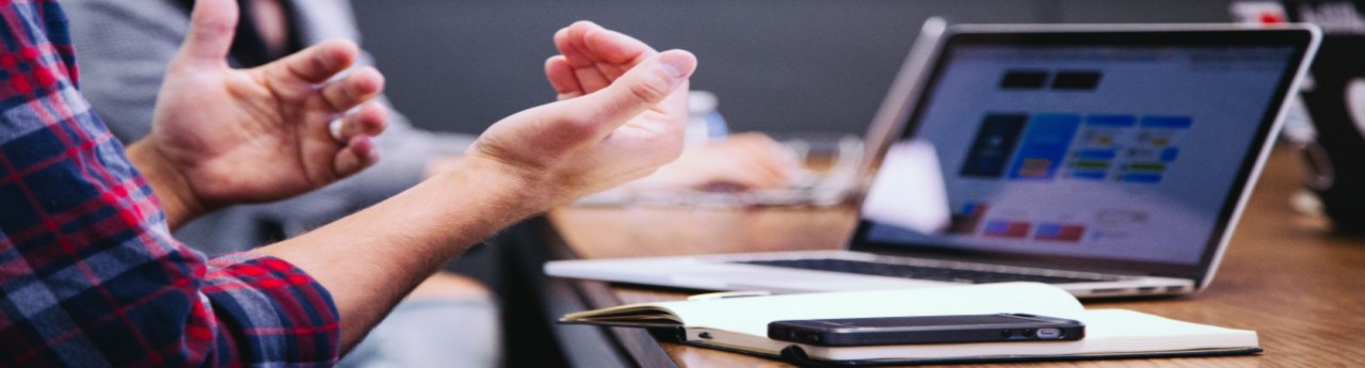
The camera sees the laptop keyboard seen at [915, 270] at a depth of 1080 mm.
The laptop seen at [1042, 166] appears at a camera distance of 1131 mm.
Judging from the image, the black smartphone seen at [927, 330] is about 125 mm long.
